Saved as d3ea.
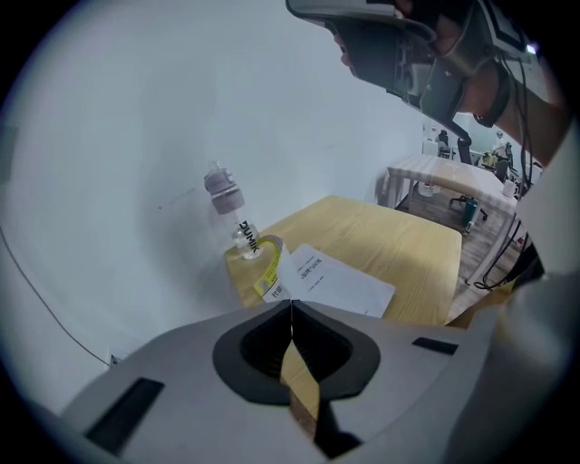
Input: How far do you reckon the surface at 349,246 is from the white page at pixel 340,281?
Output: around 5.4 inches
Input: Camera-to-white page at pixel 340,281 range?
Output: around 11.2 inches
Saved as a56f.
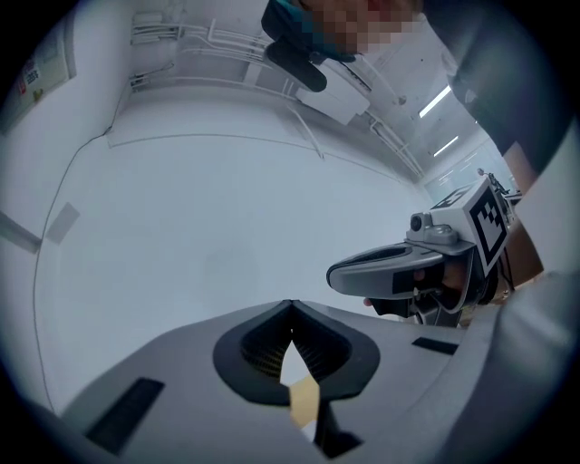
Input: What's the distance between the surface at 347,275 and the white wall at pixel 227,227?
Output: around 21.8 inches
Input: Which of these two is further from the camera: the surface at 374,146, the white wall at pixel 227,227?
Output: the surface at 374,146
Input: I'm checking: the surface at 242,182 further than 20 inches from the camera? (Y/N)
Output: Y
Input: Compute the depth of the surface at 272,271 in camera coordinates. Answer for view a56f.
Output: around 22.5 inches
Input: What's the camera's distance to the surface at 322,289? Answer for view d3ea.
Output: around 11.1 inches
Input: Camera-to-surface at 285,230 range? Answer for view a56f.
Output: around 26.7 inches
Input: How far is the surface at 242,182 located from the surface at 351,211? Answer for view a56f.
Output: around 31.6 inches
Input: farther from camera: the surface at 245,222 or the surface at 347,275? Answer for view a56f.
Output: the surface at 245,222
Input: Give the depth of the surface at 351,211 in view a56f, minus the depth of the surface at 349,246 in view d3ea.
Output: 24.3 inches
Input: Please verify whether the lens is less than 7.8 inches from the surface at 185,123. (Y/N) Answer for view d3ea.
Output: N
